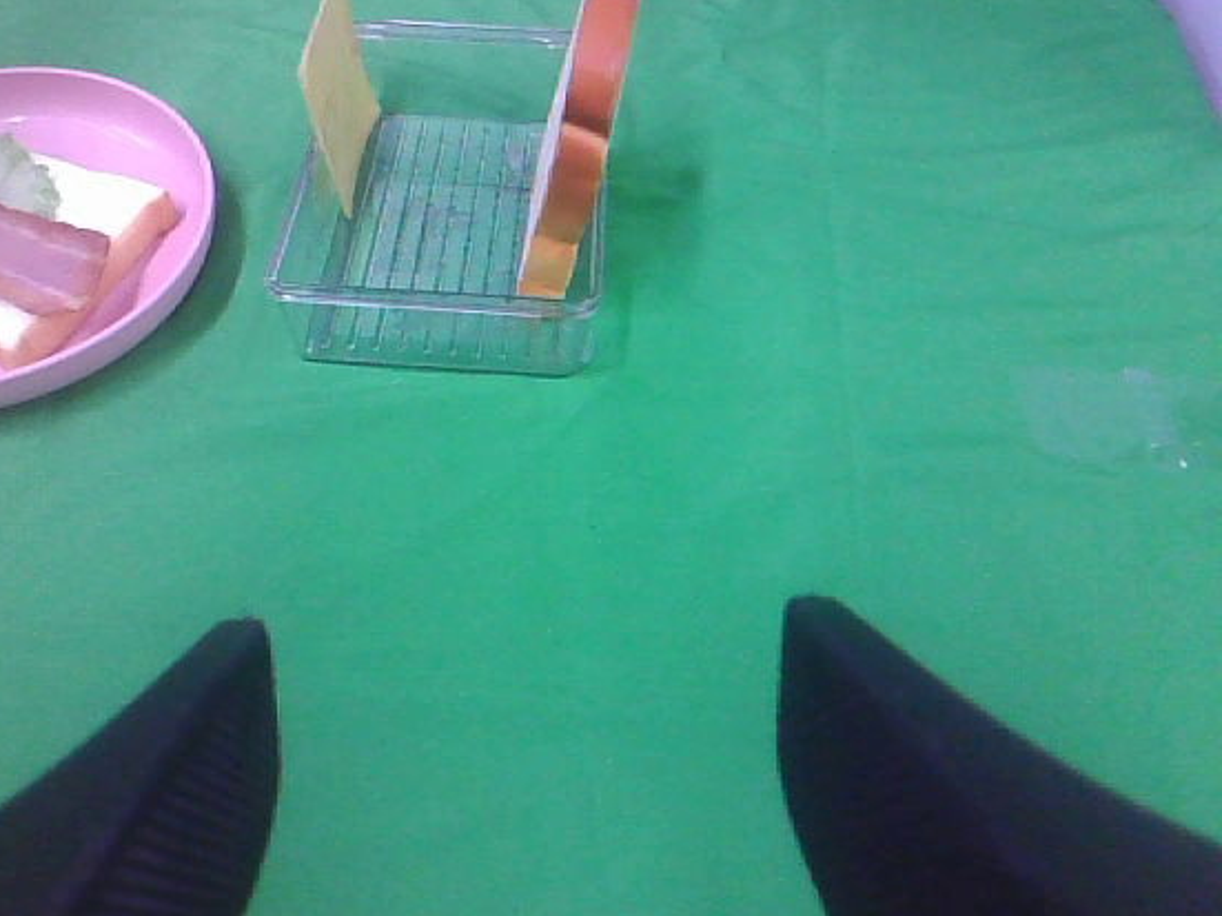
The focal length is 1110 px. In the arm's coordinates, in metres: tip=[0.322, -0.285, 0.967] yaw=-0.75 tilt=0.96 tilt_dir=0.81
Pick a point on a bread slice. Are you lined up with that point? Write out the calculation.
Bread slice: pixel (129, 209)
Where the gripper would land if lowered straight down: below the picture
Error right in the picture ~ -0.160 m
Error up in the picture ~ 0.306 m
Picture right, in the arm's axes = (cos(yaw), sin(yaw)) = (cos(-0.75), sin(-0.75)) = (0.732, -0.682)
Picture up, in the arm's axes = (-sin(yaw), cos(yaw)) = (0.682, 0.732)
Move = error right * picture right + error up * picture up = -0.160 * (0.732, -0.682) + 0.306 * (0.682, 0.732) = (0.092, 0.333) m
New position = tip + move = (0.322, -0.285) + (0.092, 0.333) = (0.414, 0.048) m
Distance to move = sqrt(0.092**2 + 0.333**2) = 0.345 m
Lined up (within 0.02 m)? 0.345 >= 0.02, so no
